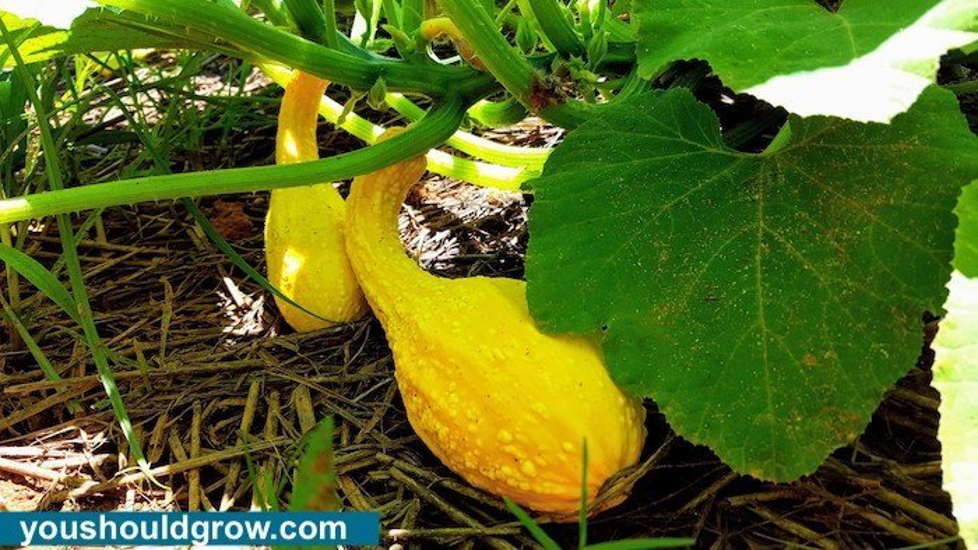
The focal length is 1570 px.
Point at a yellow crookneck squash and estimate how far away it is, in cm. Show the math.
Position in the image: (486, 367)
Edge pixels: (347, 200), (595, 493)
Size in the image = sqrt((595 - 347)^2 + (493 - 200)^2) = 384 px
True size ≈ 17.0 cm
Distance = focal length * true size / size in the image = 1570 * 17.0 / 384 = 69.5 cm
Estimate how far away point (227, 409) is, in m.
0.776
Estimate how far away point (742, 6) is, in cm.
69.0
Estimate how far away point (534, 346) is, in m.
0.694
